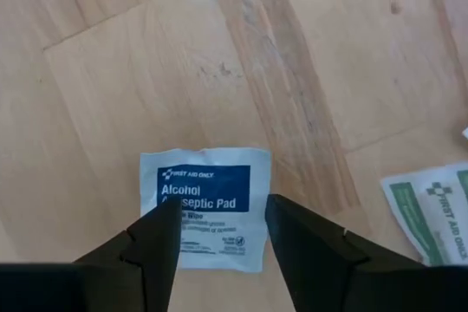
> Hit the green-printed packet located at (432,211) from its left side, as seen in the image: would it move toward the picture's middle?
No.
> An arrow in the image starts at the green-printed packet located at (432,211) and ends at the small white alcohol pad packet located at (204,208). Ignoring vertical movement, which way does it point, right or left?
Left.
